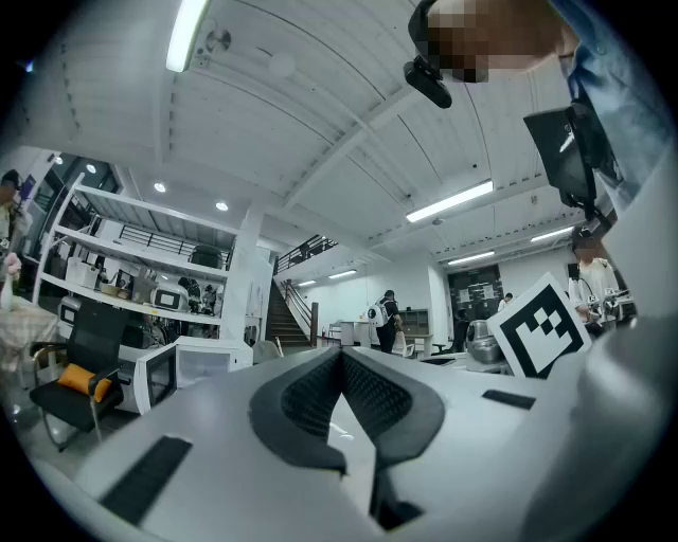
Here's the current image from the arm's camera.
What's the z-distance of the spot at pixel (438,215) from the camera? The depth is 238.1 centimetres.
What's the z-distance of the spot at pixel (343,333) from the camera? The depth is 463.8 centimetres.
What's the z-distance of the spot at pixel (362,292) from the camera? The depth is 478.0 centimetres.
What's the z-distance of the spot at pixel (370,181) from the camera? The depth is 202.7 centimetres.
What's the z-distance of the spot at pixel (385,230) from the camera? The depth is 321.2 centimetres.
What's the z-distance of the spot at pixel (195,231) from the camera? The depth is 131.8 centimetres.
